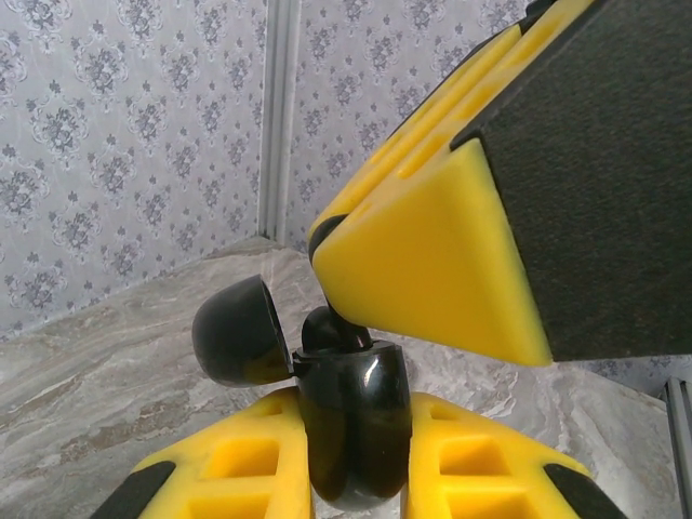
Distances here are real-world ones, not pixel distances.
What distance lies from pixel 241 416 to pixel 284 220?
2.691ft

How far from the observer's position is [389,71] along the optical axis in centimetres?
67.3

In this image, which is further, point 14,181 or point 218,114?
point 218,114

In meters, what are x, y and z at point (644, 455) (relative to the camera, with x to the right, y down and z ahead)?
(0.328, 0.218, 0.469)

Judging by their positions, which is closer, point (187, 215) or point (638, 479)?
point (638, 479)

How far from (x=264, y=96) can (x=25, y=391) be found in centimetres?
57.5

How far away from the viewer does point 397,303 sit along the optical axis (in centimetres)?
7.0

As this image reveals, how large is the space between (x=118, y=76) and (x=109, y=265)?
10.15 inches

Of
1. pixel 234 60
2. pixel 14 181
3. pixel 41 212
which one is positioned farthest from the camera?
pixel 234 60

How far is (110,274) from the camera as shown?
61.4 cm

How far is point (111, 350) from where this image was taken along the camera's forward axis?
0.502 meters

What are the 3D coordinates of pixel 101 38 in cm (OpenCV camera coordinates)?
(-29.9, -26.5, 50.0)

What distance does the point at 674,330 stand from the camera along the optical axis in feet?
0.199

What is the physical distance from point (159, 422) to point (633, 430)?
536 millimetres

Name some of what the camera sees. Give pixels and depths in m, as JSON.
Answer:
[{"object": "glossy black rounded charging case", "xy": [357, 433], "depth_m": 0.068}, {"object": "earbud", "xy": [324, 327], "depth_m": 0.079}]

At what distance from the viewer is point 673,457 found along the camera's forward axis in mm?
473

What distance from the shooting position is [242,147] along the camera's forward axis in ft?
2.511

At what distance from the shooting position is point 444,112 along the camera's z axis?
0.269 ft
